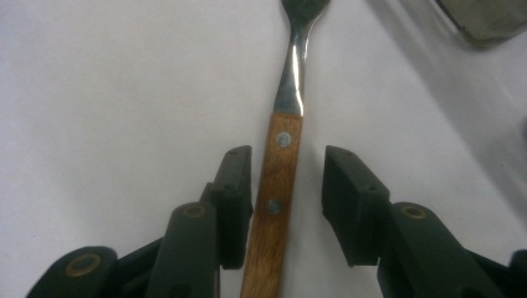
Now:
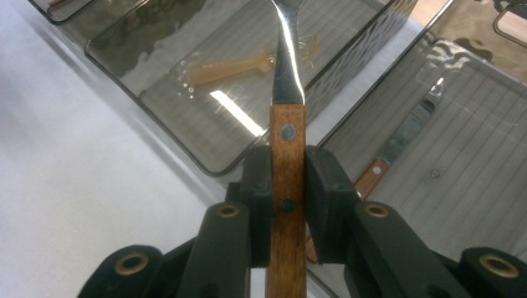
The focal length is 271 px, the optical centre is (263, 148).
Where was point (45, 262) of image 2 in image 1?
[98, 97]
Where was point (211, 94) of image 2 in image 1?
out of view
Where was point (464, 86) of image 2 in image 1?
out of view
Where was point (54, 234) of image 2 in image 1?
[112, 51]
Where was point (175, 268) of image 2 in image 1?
on the gripper
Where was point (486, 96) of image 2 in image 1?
out of view
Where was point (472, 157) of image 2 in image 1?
out of view
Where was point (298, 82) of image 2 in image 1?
moved
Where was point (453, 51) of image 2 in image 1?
out of view
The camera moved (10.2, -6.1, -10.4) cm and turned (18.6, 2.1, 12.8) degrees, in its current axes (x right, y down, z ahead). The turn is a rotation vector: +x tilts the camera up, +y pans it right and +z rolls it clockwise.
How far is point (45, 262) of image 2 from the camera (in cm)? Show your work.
Match in image 1: (98, 97)
Lens distortion: small
Corrected for the turn = (98, 97) rotated by (-18.6, -2.1, -12.8) degrees = (84, 226)
Disparity in x = 84 - 45 = 39 px
Pixels from centre = 84 - 263 = -179 px
Depth = (focal length × move right - pixels from centre × move ahead) / disparity = (271 × 10.2 - (-179) × (-10.4)) / 39 = (2764.2 - 1861.6) / 39 = 902.6 / 39 = 23.1 cm
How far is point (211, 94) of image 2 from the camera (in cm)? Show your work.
Match in image 1: out of view, so can't triangulate
Estimated depth ≈ 26.8 cm
